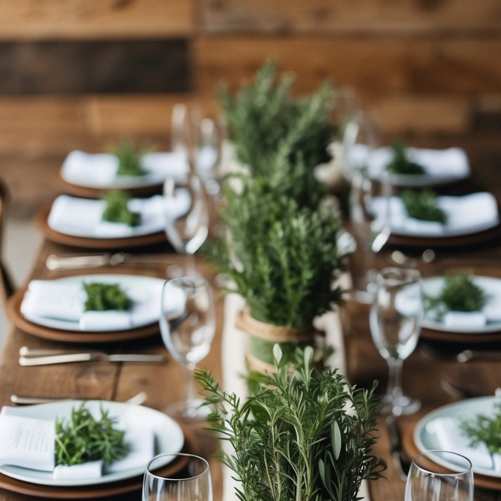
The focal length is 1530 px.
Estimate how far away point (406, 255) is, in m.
2.991
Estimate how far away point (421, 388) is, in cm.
240.4
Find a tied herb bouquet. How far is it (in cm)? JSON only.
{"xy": [300, 495], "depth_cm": 171.4}
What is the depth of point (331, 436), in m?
1.724
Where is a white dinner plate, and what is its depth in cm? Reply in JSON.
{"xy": [128, 283], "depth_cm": 268.6}
